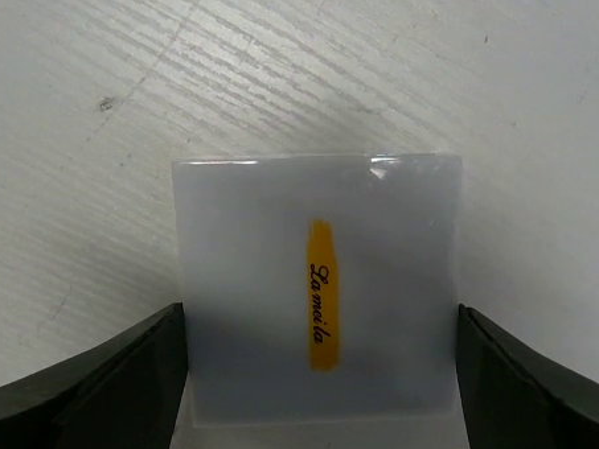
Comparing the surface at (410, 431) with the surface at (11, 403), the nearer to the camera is the surface at (11, 403).
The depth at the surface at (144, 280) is 15.2 cm.
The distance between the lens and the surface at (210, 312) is 15.3 cm.
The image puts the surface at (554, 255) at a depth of 14.8 cm.
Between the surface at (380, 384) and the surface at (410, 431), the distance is 1.9 cm.
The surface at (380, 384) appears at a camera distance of 15.5 cm.
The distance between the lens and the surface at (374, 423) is 15.7 cm.
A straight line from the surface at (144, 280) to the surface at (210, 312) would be 2.1 cm long.
